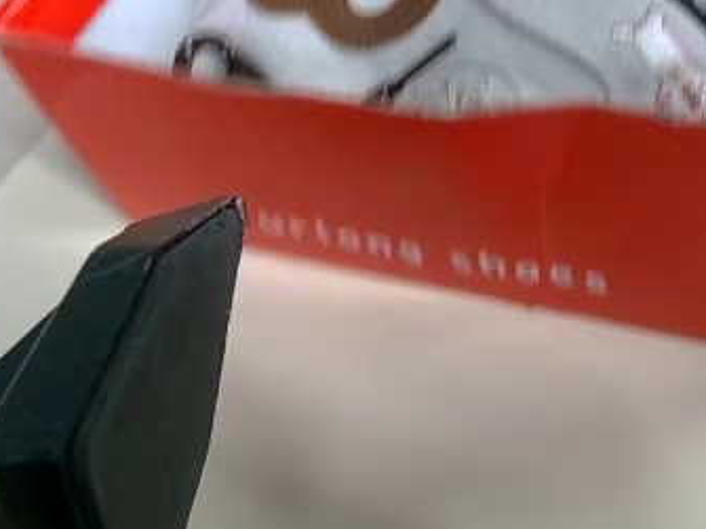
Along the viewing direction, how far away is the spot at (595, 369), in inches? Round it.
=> From the lens, the spot at (595, 369) is about 8 inches away.
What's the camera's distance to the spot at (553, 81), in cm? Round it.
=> The spot at (553, 81) has a depth from the camera of 19 centimetres.
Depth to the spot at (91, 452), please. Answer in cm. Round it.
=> The camera is separated from the spot at (91, 452) by 6 centimetres.
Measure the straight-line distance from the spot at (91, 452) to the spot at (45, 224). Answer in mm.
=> The estimated distance from the spot at (45, 224) to the spot at (91, 452) is 219 millimetres.
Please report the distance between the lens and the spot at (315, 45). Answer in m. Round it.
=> The range from the camera to the spot at (315, 45) is 0.21 metres.
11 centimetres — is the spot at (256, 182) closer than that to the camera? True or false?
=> false
